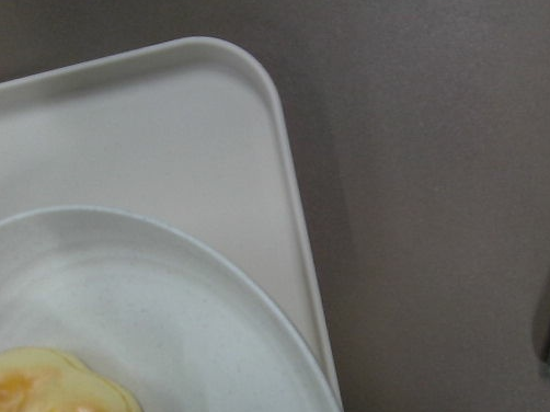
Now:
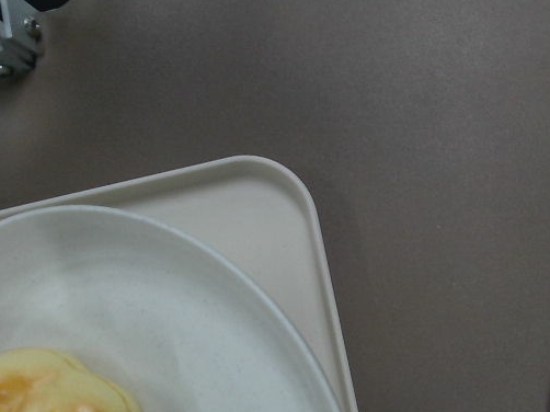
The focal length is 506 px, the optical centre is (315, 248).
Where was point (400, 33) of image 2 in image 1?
out of view
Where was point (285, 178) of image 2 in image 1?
[245, 64]
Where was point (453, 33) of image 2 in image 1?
out of view
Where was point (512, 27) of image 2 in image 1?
out of view
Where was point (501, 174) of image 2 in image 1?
[495, 63]
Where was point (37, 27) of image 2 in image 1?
out of view
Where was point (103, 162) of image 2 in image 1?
[40, 50]
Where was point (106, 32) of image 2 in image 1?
out of view
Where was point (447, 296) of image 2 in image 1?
[428, 203]
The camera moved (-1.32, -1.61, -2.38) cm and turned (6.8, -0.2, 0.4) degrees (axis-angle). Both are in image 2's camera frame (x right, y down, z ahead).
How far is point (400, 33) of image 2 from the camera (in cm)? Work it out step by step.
In image 1: out of view, so can't triangulate
Estimated depth ≈ 24.0 cm
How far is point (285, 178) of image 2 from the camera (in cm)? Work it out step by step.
In image 1: (245, 64)
Lens distortion: small
Corrected for the turn = (245, 64) rotated by (-6.8, 0.2, -0.4) degrees = (248, 130)
Disparity in y = 130 - 178 = -48 px
Pixels from centre = 130 - 248 = -118 px
Depth = (focal length × move down - pixels from centre × move ahead) / disparity = (506 × (-1.61) - (-118) × (-2.38)) / (-48) = (-814.66 - 280.84) / (-48) = -1095.5 / (-48) = 22.8 cm
